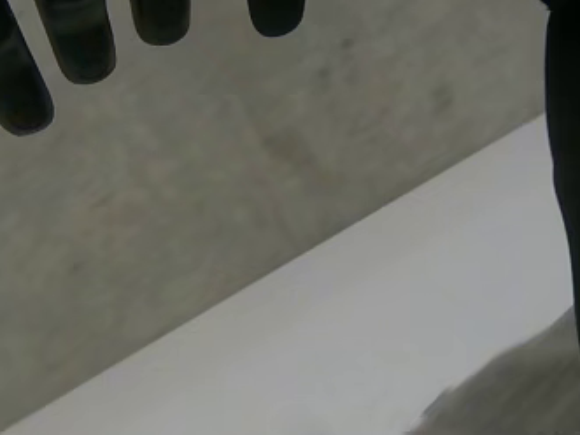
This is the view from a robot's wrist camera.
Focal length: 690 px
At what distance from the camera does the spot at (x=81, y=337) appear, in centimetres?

Somewhere near 66.0 centimetres.

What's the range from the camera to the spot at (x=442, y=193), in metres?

It's 0.690 metres away.

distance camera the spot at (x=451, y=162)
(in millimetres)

Its depth is about 767 millimetres.

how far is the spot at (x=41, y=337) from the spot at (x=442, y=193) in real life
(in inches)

That's roughly 16.3 inches.

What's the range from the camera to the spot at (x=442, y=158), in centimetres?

Its depth is about 76.5 centimetres.

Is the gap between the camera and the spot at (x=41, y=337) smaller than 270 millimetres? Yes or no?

No

